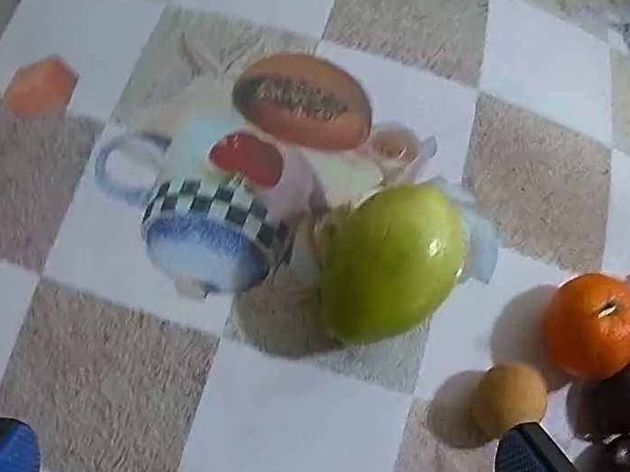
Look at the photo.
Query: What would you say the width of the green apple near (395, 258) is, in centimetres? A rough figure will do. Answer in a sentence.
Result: Edge to edge, the green apple near (395, 258) spans 4 centimetres.
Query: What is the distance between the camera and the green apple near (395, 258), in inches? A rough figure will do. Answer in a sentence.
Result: Along the camera's viewing axis, the green apple near (395, 258) is 6 inches out.
